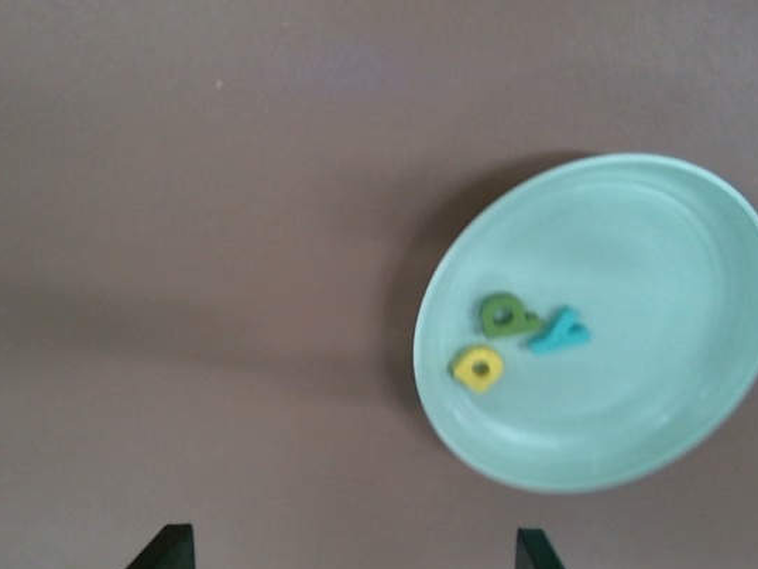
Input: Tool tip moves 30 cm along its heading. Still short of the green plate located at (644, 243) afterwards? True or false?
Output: False.
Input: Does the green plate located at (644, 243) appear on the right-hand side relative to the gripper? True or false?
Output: True.
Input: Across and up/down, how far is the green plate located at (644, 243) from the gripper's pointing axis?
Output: Right by 14.5 cm and up by 9.6 cm.
